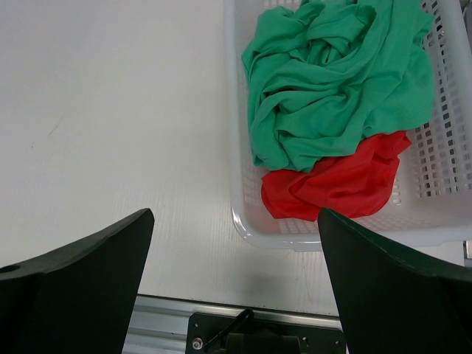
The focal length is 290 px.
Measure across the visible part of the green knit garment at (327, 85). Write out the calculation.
Physical span ≈ 20.8 cm
Edge pixels: (248, 87), (433, 83)
Span in pixels = √((433 − 248)² + (87 − 83)²) = 185 px
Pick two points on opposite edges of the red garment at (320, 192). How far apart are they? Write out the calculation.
Physical span ≈ 17.4 cm
Edge pixels: (269, 210), (398, 166)
Span in pixels = √((398 − 269)² + (210 − 166)²) = 136 px
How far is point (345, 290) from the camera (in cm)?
11.3
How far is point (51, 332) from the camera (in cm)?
7.2
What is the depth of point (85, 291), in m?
0.085
